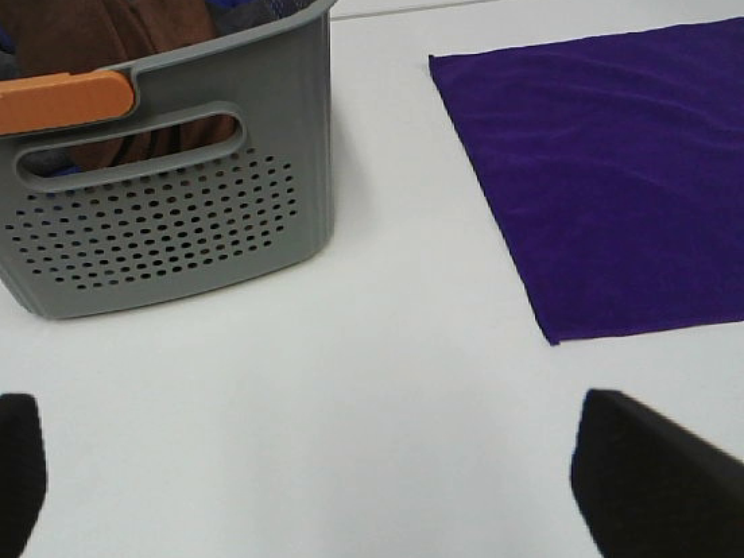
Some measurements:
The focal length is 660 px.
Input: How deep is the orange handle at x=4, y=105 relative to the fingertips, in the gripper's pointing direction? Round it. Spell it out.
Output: twenty-two centimetres
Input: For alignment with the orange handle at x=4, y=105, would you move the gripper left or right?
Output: left
